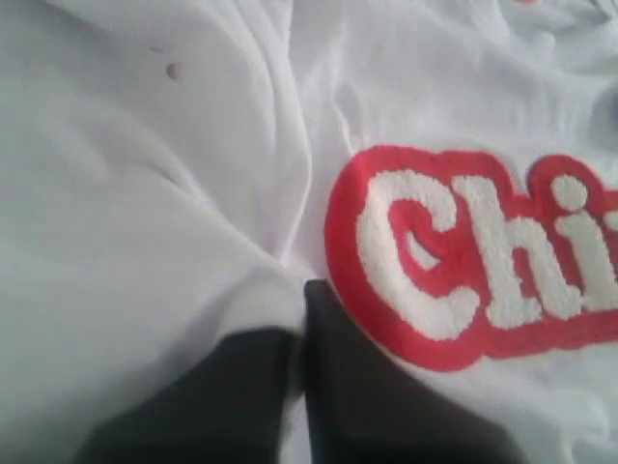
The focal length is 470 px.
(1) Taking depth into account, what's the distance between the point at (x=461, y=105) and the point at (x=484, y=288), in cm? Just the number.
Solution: 7.9
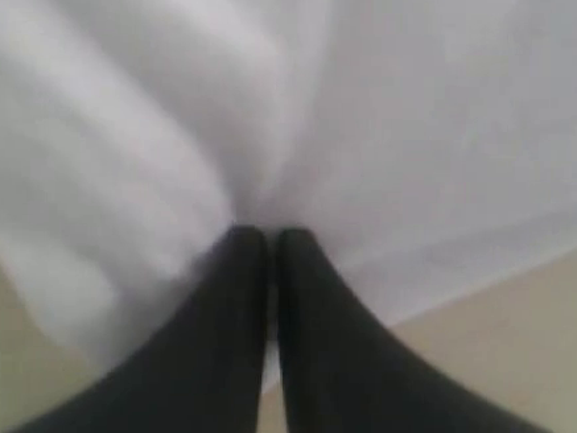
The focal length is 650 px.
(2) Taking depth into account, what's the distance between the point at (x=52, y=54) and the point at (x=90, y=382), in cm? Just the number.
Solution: 5.9
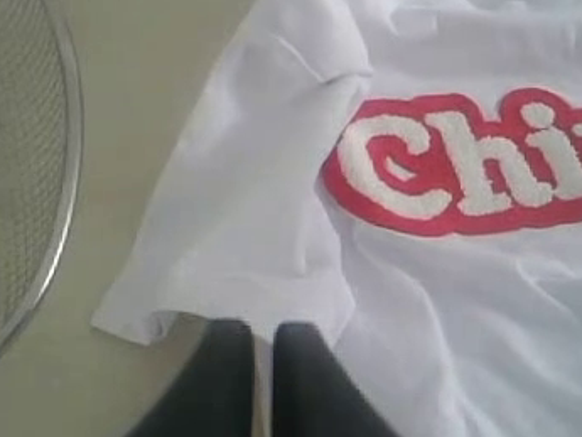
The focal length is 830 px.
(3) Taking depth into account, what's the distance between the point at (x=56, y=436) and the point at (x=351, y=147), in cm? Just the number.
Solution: 18.7
